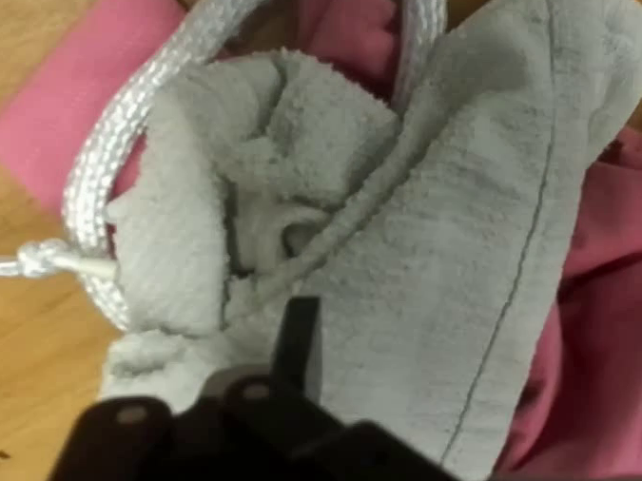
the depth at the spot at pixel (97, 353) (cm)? Looks like 26.2 cm.
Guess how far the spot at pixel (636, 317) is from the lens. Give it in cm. I'd say 20.4 cm.
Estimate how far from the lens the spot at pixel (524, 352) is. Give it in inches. About 7.5 in.
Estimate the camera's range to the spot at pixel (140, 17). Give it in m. The spot at pixel (140, 17) sits about 0.223 m away.
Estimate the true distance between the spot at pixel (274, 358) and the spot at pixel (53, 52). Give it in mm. That's roughly 148 mm.
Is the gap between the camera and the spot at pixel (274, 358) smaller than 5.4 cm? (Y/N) N
